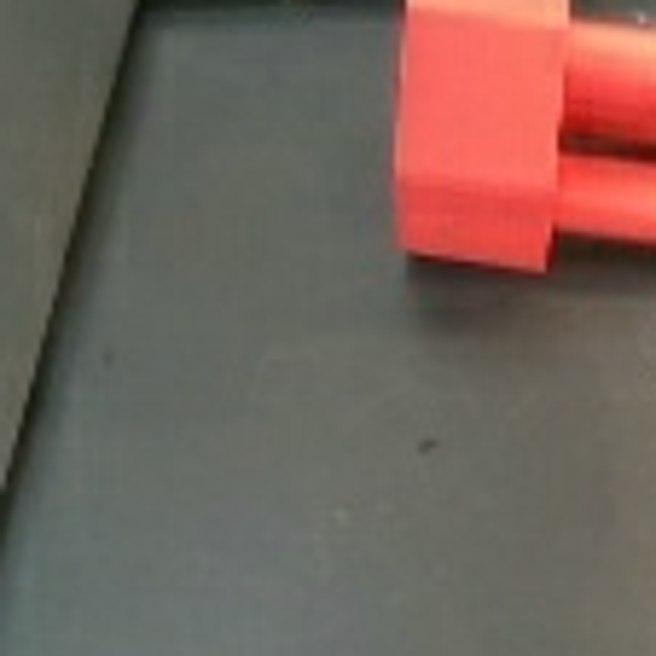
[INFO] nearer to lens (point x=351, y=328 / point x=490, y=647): point x=490, y=647
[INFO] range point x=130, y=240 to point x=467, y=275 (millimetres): 101
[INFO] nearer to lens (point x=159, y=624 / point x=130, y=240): point x=159, y=624
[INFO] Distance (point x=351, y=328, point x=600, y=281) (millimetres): 68
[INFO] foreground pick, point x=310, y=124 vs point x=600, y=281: point x=600, y=281
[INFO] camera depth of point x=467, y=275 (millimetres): 248
